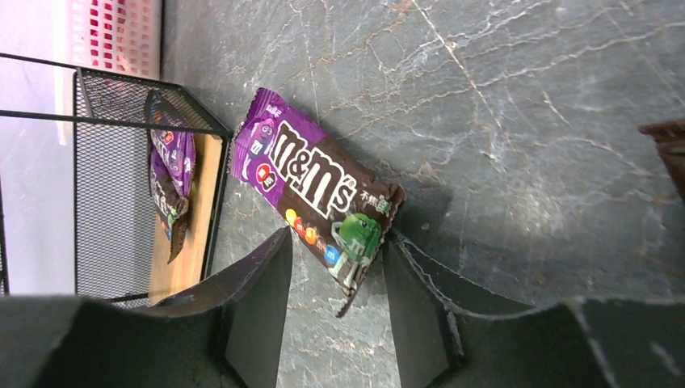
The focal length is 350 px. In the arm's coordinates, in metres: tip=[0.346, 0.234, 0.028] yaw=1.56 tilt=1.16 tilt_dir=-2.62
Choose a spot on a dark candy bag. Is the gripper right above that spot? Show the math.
Dark candy bag: pixel (324, 191)
Going straight down, the gripper lands at: (340, 234)
Gap right in the picture: about -0.008 m
Gap up in the picture: about 0.018 m
Picture right, in the arm's axes = (cos(yaw), sin(yaw)) = (cos(1.56), sin(1.56)) = (0.011, 1.000)
Picture up, in the arm's axes = (-sin(yaw), cos(yaw)) = (-1.000, 0.011)
Move = gap right * picture right + gap up * picture up = -0.008 * (0.011, 1.000) + 0.018 * (-1.000, 0.011) = (-0.018, -0.008) m
Target = tip + move = (0.346, 0.234) + (-0.018, -0.008) = (0.328, 0.226) m
Length of the move = sqrt((-0.018)^2 + (-0.008)^2) = 0.01970 m
Lined up (within 0.02 m)? 0.01970 < 0.02, so yes
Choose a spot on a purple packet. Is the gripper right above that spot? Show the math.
Purple packet: pixel (172, 141)
Going straight down, the gripper lands at: (340, 234)
Gap right in the picture: about -0.194 m
Gap up in the picture: about 0.064 m
Picture right, in the arm's axes = (cos(yaw), sin(yaw)) = (cos(1.56), sin(1.56)) = (0.011, 1.000)
Picture up, in the arm's axes = (-sin(yaw), cos(yaw)) = (-1.000, 0.011)
Move = gap right * picture right + gap up * picture up = -0.194 * (0.011, 1.000) + 0.064 * (-1.000, 0.011) = (-0.066, -0.193) m
Target = tip + move = (0.346, 0.234) + (-0.066, -0.193) = (0.280, 0.041) m
Length of the move = sqrt((-0.066)^2 + (-0.193)^2) = 0.204 m
Lined up (within 0.02 m)? 0.204 >= 0.02, so no
